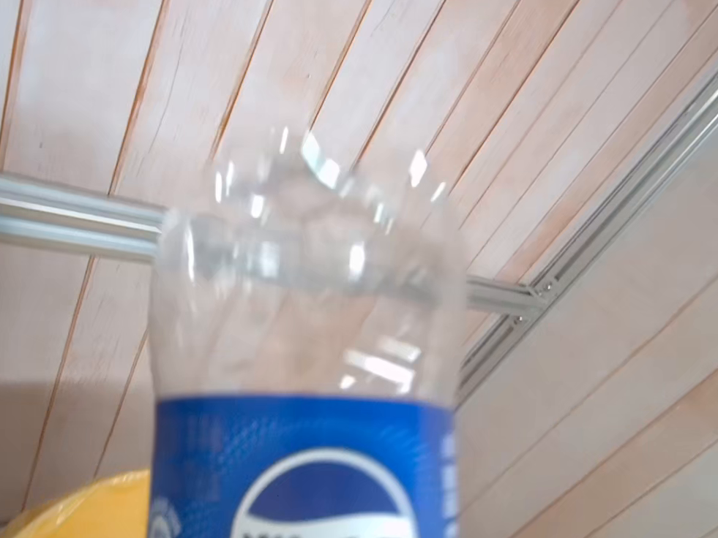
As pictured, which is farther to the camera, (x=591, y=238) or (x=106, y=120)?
(x=591, y=238)

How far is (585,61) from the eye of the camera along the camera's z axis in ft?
1.819

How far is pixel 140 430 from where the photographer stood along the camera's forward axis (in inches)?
20.53

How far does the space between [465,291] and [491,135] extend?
187mm

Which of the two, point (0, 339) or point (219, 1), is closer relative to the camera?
point (219, 1)

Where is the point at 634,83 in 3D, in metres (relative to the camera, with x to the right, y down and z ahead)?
(0.295, -0.186, 0.614)

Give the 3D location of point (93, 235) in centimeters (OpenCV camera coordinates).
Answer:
(-18.6, -2.2, 32.3)

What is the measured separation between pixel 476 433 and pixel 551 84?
20.69 inches

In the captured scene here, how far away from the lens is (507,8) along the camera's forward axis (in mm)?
465

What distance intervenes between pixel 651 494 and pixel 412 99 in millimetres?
573

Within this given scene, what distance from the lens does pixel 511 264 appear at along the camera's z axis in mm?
725

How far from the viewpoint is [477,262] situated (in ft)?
2.236

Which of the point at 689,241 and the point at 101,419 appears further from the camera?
the point at 689,241

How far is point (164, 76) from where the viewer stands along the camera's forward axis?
0.335m

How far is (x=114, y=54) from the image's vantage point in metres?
0.309

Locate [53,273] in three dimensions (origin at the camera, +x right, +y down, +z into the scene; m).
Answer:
(-0.245, 0.003, 0.364)

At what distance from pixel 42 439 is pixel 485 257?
1.852ft

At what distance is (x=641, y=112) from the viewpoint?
2.141 ft

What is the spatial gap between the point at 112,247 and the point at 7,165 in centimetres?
8.1

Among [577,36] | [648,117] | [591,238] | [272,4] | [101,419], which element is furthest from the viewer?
[591,238]

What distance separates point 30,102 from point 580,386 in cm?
73.8

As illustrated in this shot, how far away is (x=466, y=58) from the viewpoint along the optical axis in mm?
474

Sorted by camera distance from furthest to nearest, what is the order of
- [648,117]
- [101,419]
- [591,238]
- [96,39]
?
[591,238] → [648,117] → [101,419] → [96,39]
